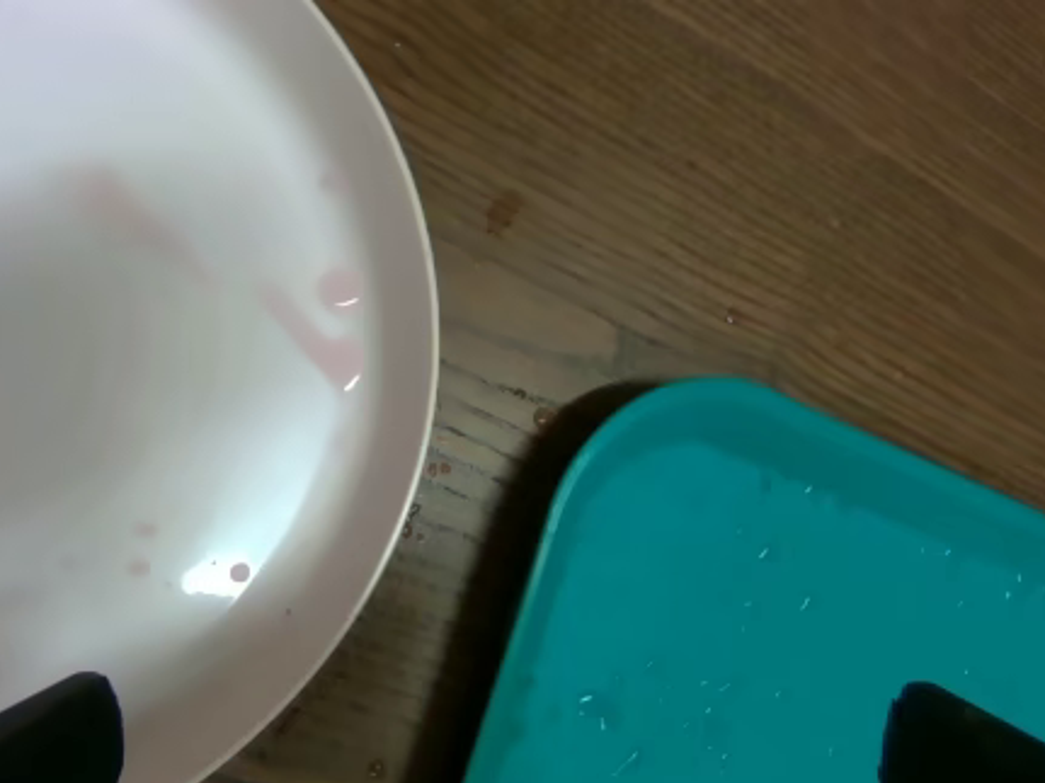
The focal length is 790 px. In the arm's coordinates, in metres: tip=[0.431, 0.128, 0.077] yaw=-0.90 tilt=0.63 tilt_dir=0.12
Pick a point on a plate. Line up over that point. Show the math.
Plate: at (15, 364)
Spot straight below the gripper: (359, 614)
Error right in the image ≈ -0.069 m
Error up in the image ≈ 0.052 m
Image right, in the arm's axes = (cos(yaw), sin(yaw)) = (cos(-0.90), sin(-0.90)) = (0.622, -0.783)
Image up, in the arm's axes = (-sin(yaw), cos(yaw)) = (0.783, 0.622)
Move = error right * image right + error up * image up = -0.069 * (0.622, -0.783) + 0.052 * (0.783, 0.622) = (-0.002, 0.086) m
Target = tip + move = (0.431, 0.128) + (-0.002, 0.086) = (0.429, 0.214) m
Distance to move = sqrt((-0.002)^2 + 0.086^2) = 0.086 m
Lined up before the move (within 0.02 m)? 0.086 >= 0.02, so no
